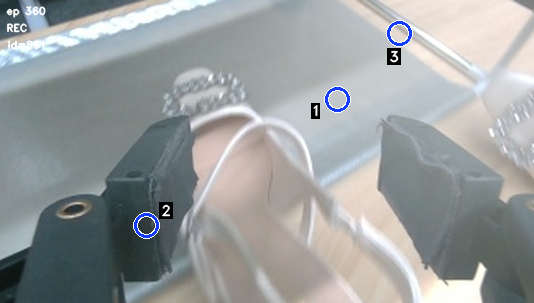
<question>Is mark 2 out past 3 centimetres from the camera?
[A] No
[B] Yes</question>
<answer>[B]</answer>
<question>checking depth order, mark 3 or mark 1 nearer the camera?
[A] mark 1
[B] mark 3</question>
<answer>[A]</answer>
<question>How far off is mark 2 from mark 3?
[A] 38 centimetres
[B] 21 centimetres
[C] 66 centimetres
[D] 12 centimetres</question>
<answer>[A]</answer>
